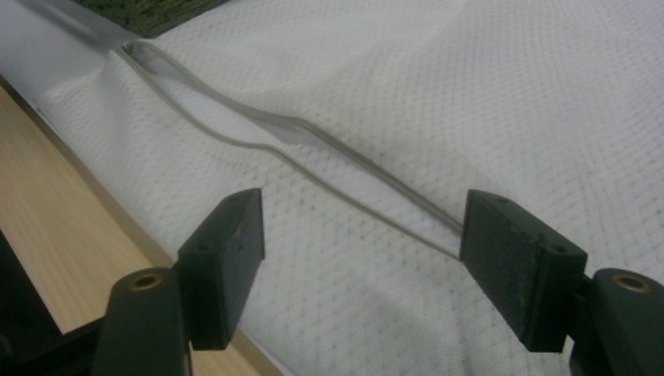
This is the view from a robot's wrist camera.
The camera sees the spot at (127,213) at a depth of 210 mm.
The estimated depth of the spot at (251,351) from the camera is 155 mm.
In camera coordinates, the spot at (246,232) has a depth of 87 mm.
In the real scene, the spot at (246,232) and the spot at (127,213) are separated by 162 mm, point to point.
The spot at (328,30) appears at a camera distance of 293 mm.
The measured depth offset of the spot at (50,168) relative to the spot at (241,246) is 159 mm.
